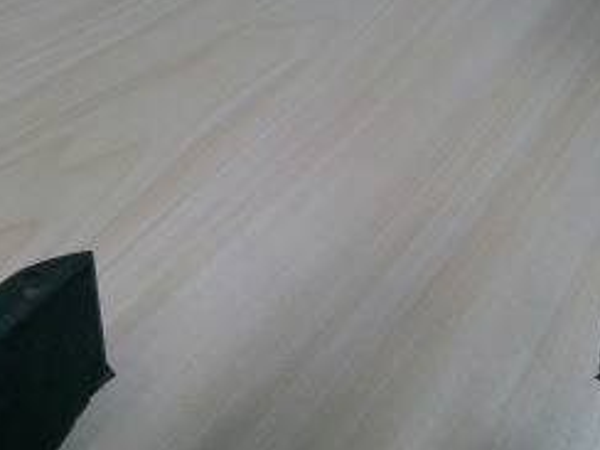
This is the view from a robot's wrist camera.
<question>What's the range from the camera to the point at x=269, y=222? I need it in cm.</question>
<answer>About 15.4 cm</answer>
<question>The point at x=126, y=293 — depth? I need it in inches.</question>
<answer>About 5.4 in</answer>
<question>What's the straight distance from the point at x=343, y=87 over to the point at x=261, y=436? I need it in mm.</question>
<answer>About 127 mm</answer>
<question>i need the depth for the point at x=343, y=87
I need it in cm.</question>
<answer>About 19.5 cm</answer>
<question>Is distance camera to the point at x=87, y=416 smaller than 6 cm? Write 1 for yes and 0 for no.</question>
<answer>0</answer>
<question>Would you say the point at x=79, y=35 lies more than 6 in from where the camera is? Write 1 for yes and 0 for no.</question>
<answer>1</answer>
